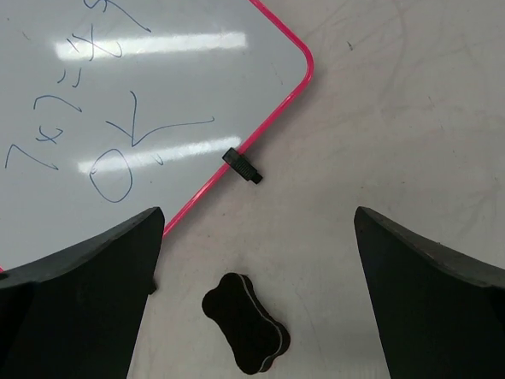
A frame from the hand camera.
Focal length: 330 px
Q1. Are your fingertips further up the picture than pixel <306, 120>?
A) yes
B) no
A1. B

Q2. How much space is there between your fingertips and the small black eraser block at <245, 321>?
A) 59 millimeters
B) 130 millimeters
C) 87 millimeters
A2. B

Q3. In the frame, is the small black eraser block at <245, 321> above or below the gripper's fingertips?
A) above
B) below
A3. B

